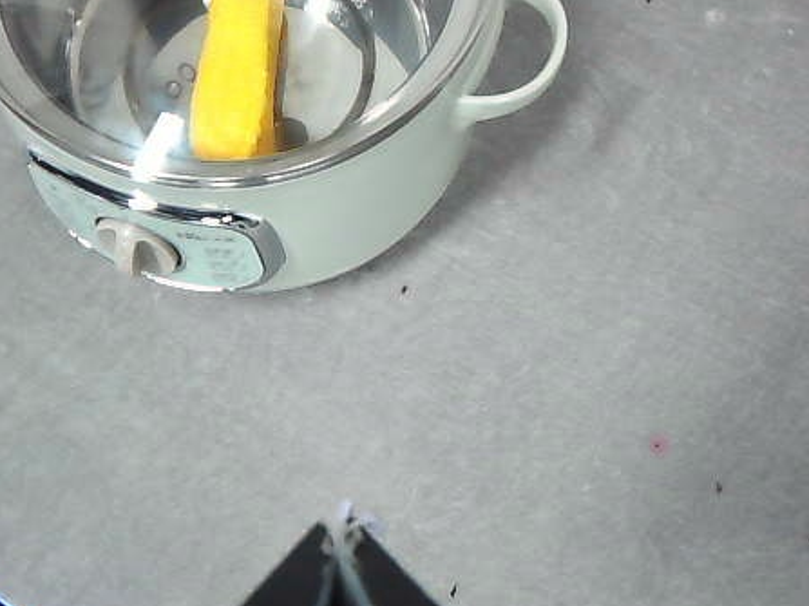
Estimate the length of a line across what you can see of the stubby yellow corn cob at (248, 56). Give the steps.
Actual size ≈ 3.6 cm
Edge pixels: (201, 54), (277, 58)
Size in the image = √((277 - 201)² + (58 - 54)²) = 76 px
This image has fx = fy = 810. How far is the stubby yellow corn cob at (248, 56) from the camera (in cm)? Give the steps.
Distance from the camera = focal length × actual size / size in the image = 810 × 3.6 / 76 = 38.4 cm
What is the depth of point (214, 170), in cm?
32.3
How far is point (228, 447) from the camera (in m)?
0.433
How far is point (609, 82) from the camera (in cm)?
48.2
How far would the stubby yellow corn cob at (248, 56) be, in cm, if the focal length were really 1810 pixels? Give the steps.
Distance from the camera = focal length × actual size / size in the image = 1810 × 3.6 / 76 = 85.7 cm
